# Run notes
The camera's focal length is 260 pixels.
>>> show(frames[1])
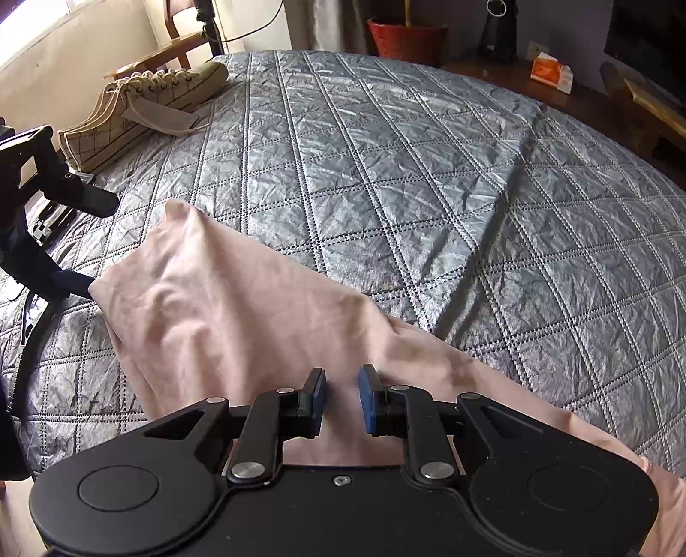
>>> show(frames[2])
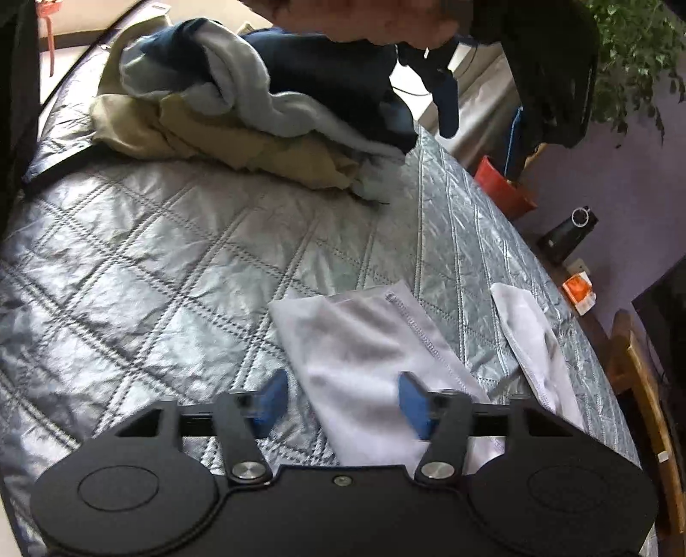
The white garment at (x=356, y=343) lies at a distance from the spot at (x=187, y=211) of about 6 inches.
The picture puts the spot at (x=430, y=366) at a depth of 7 inches.
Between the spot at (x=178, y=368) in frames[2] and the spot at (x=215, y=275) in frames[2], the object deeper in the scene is the spot at (x=215, y=275) in frames[2].
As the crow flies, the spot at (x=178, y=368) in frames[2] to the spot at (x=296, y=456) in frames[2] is 3 inches.
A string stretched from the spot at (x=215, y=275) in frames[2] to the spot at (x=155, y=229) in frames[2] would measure 2 inches.
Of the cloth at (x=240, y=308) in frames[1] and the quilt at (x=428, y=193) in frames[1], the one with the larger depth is the quilt.
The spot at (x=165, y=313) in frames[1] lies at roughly 6 inches from the camera.
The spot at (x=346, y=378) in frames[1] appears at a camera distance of 5 inches.
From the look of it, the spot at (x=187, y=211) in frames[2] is 7 inches from the camera.
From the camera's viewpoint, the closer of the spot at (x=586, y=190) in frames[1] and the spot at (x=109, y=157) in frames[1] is the spot at (x=586, y=190) in frames[1].
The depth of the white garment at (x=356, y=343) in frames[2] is 7 inches.
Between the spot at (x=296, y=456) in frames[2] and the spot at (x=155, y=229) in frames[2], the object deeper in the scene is the spot at (x=155, y=229) in frames[2].
